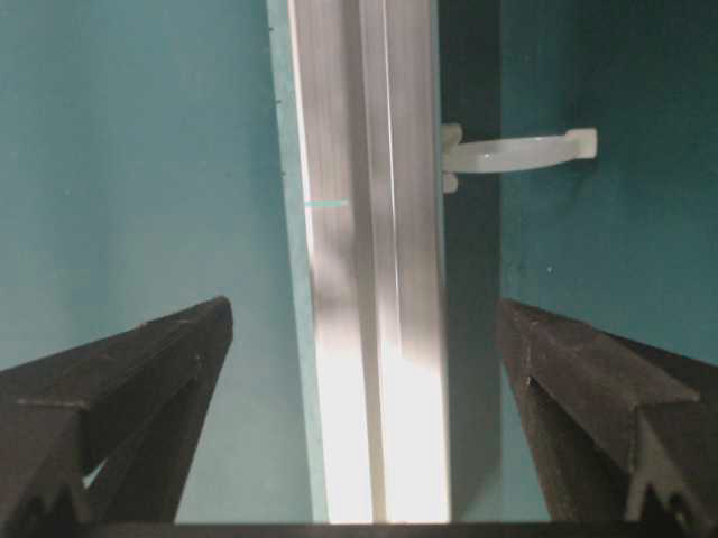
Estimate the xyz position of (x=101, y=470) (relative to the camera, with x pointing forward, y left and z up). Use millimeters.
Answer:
(123, 43, -32)

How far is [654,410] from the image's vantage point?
0.09m

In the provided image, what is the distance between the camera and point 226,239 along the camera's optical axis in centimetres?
21.6

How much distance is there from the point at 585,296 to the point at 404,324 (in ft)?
0.25

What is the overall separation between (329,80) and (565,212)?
0.09 m

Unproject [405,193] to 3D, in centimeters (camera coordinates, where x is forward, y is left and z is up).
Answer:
(16.3, -1.1, 1.9)

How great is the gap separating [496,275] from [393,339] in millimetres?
59

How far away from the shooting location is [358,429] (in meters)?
0.18

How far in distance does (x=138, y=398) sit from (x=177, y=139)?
11.3 cm

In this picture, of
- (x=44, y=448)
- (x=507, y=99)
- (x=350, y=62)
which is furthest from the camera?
(x=507, y=99)

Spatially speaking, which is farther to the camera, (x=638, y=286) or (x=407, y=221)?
(x=638, y=286)

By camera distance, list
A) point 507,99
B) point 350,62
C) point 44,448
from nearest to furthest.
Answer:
point 44,448 < point 350,62 < point 507,99

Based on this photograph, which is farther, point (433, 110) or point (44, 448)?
point (433, 110)

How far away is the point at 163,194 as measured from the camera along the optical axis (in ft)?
0.69

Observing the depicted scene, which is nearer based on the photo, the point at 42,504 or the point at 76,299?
the point at 42,504

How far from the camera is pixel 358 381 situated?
0.18 metres

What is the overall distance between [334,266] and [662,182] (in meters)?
0.11

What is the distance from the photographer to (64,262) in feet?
0.71

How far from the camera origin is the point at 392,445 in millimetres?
185

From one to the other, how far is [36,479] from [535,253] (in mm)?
166

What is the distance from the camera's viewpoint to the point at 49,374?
10.2 centimetres

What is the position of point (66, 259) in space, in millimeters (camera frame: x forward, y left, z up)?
(217, 85, 6)

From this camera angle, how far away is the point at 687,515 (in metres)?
0.08
